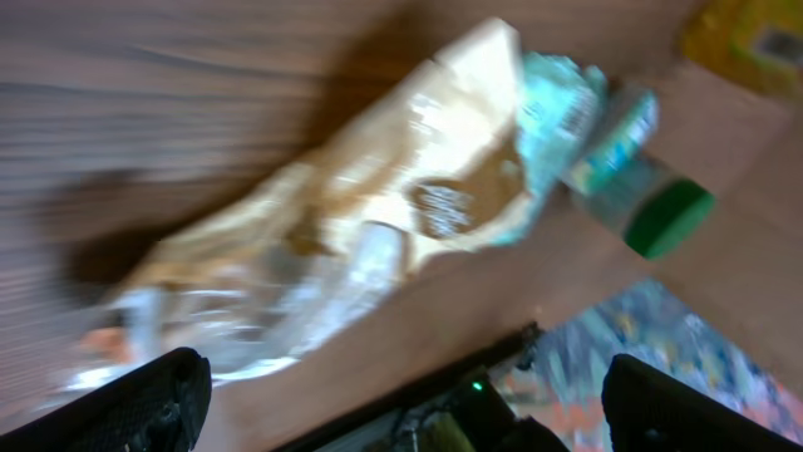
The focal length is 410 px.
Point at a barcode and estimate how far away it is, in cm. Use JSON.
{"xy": [575, 121], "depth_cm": 24.3}
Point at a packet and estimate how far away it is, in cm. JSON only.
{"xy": [424, 183], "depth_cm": 16.6}
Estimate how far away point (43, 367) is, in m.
0.181
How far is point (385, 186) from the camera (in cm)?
15.8
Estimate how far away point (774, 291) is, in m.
0.698
